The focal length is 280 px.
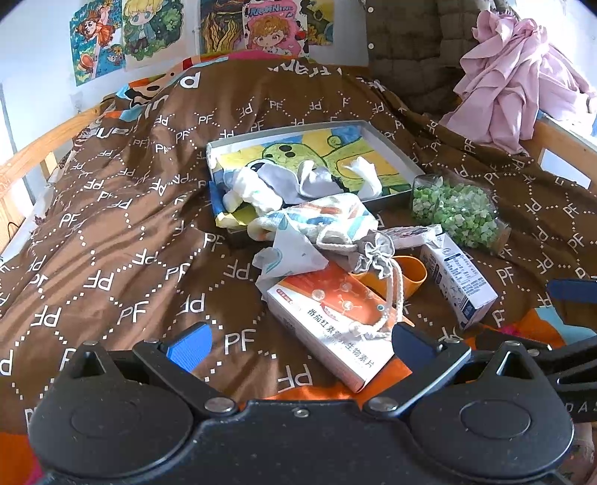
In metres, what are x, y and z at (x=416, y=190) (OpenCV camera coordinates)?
(0.174, -0.103, 0.393)

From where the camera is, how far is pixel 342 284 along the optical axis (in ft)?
0.889

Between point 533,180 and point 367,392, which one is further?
point 533,180

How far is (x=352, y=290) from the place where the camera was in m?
0.267

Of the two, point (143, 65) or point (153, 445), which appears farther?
point (143, 65)

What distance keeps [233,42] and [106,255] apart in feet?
3.146

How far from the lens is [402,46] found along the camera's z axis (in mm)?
622

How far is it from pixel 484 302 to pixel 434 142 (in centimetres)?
41.0

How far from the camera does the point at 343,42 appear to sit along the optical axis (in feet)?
2.868

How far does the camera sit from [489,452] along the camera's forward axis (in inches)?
1.42

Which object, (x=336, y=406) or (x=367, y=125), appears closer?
(x=336, y=406)

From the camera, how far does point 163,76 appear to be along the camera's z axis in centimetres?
75.4

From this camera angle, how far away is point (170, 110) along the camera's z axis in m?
0.502

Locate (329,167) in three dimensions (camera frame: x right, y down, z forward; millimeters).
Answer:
(50, -168, 499)

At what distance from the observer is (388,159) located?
1.703 feet

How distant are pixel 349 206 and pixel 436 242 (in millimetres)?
119

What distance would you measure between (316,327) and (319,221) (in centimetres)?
12.8
